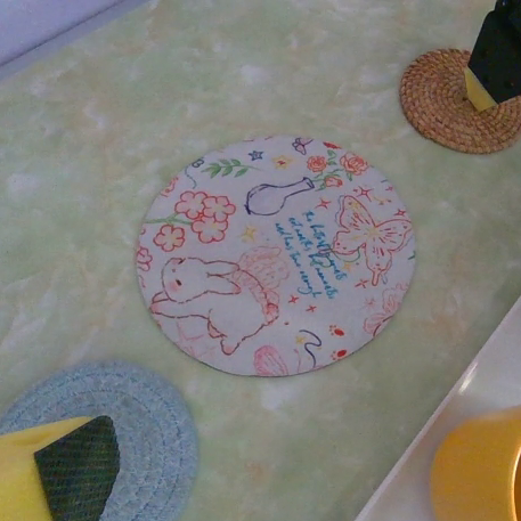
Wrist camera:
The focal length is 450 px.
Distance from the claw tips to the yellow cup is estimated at 4.3 inches.
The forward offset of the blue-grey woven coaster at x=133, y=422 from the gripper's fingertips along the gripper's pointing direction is 4.0 inches.
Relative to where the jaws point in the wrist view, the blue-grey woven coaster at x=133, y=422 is 4.6 inches down.
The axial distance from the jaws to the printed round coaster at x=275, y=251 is 7.7 inches.
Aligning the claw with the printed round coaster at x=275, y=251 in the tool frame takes 1.5 inches left and 2.3 inches down.
